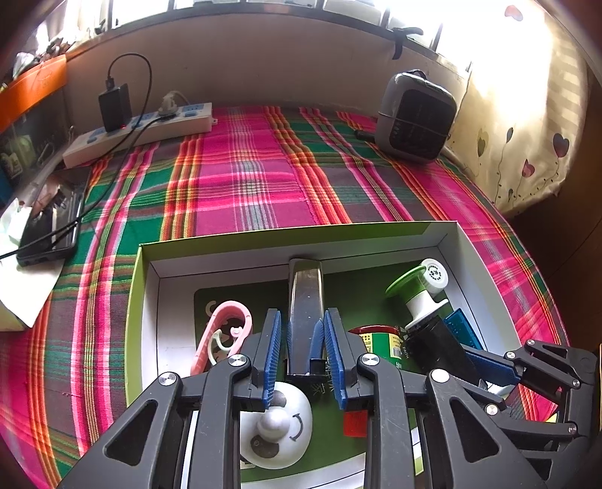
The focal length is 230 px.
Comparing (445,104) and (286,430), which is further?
(445,104)

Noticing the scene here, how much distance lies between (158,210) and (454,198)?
1.197ft

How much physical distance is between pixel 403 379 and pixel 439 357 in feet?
0.203

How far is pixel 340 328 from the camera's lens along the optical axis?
10.0cm

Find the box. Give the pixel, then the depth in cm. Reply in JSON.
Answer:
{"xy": [241, 241], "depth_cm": 13.0}

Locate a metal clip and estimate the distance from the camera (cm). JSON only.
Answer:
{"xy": [305, 297], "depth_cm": 13.5}

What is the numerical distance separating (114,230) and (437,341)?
252mm

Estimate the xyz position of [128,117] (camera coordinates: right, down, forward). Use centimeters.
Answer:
(-26.1, -21.1, 23.3)

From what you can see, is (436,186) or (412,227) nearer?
(412,227)

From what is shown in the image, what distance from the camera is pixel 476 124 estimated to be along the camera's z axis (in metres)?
0.383

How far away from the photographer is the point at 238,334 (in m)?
0.108

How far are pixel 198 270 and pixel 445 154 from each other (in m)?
0.500

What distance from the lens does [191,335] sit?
119 mm

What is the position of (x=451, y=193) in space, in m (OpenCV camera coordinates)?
(0.226, -0.094, 0.285)

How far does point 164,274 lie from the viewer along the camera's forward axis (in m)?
0.132

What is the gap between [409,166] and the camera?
301 millimetres

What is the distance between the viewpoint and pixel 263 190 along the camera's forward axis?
0.207 meters

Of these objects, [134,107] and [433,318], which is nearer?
[433,318]

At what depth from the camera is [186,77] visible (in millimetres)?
295
